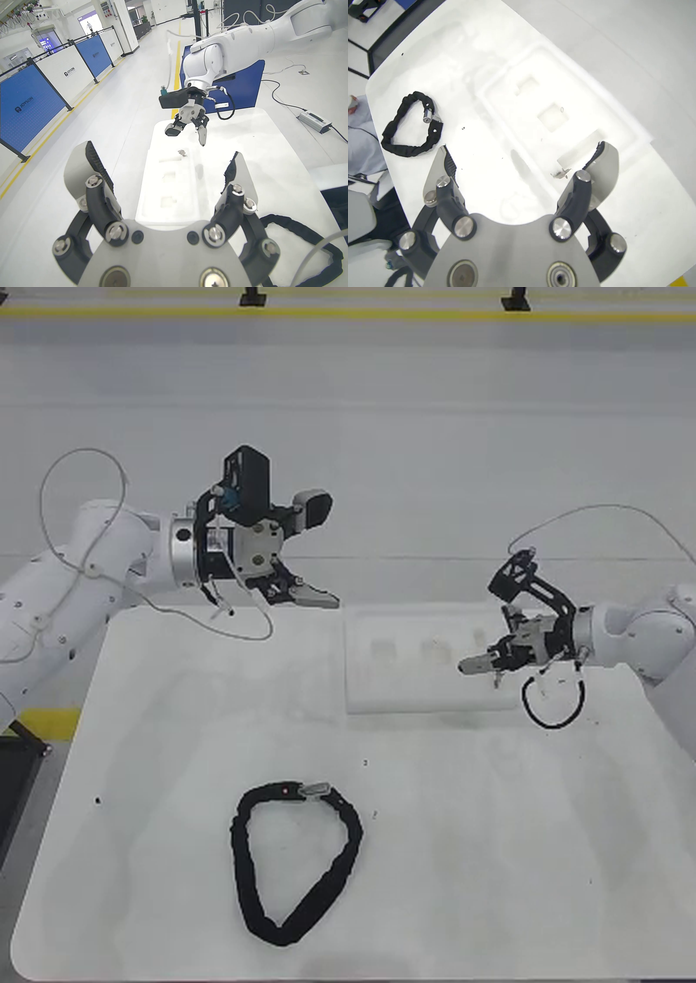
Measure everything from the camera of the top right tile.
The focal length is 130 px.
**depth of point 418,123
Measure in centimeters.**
37.7 centimeters

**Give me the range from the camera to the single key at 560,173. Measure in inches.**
9.6 inches

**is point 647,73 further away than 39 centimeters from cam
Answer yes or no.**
yes

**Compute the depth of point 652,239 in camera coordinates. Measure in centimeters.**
21.9 centimeters

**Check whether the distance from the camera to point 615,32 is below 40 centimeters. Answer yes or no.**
no

